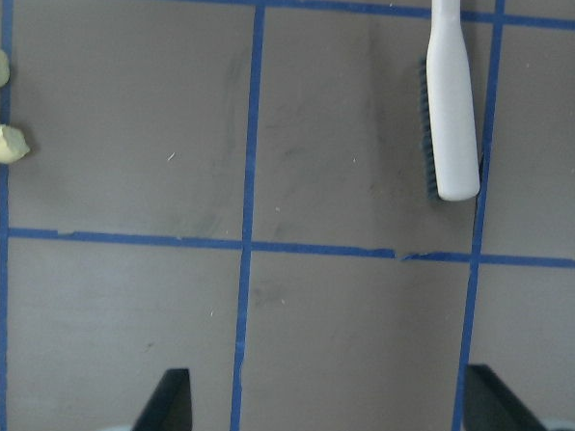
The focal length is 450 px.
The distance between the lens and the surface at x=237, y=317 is 47 cm.
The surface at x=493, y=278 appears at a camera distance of 47 cm.
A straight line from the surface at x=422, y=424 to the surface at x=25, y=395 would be 42 cm long.
